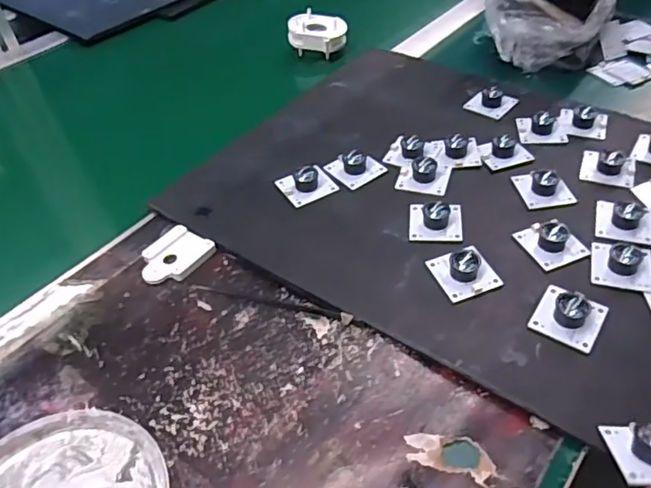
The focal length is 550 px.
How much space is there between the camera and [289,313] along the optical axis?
0.41m

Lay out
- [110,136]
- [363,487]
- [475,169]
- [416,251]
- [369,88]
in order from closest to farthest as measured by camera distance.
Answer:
[363,487]
[416,251]
[475,169]
[369,88]
[110,136]

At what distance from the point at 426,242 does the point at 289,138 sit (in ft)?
0.68

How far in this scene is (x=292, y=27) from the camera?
0.69 meters

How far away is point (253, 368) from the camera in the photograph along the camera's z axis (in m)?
0.38

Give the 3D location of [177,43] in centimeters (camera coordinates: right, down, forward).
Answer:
(-22.6, -30.6, 86.6)

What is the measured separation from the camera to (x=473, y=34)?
655 millimetres

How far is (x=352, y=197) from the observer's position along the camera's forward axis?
481 mm

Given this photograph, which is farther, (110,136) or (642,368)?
(110,136)

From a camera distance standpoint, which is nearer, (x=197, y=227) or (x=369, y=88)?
(x=197, y=227)

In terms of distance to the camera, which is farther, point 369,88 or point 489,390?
point 369,88

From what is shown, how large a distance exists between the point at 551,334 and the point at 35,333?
0.37 m

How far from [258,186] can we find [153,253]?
11.0 centimetres

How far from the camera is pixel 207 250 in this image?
451 millimetres

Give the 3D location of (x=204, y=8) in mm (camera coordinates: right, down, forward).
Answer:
(-183, -355, 857)

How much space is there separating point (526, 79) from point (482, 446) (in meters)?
0.45

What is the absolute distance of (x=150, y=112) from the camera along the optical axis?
923 mm

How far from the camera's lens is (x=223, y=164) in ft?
1.79

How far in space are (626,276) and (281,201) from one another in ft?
0.92

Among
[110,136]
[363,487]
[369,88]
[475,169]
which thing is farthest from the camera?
[110,136]

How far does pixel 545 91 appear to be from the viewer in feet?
1.94

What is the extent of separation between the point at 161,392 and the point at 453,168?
0.31 m

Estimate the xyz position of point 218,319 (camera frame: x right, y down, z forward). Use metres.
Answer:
(-0.078, 0.056, 0.408)
